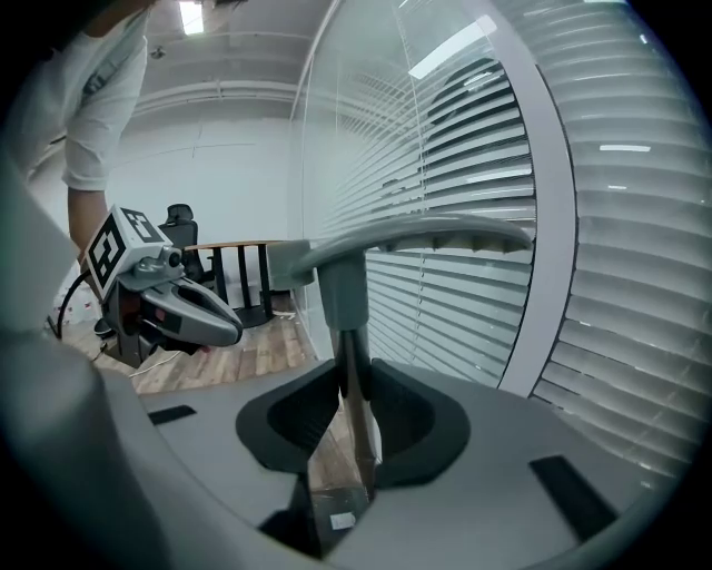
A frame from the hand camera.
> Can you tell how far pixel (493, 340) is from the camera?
Around 152 millimeters.
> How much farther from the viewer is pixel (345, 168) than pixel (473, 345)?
242 millimeters behind.
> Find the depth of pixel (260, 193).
Around 1729 millimeters.
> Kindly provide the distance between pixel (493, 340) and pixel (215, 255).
Looks like 1647 millimeters.
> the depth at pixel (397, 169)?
It's about 252 millimeters away.
